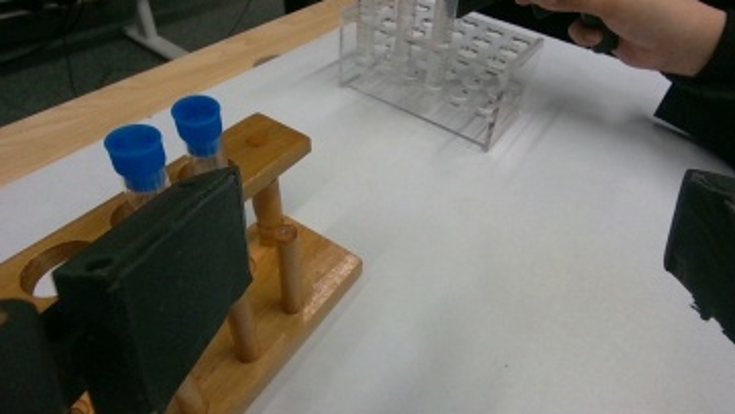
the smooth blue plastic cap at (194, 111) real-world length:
2.1cm
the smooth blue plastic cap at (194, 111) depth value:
15.9cm
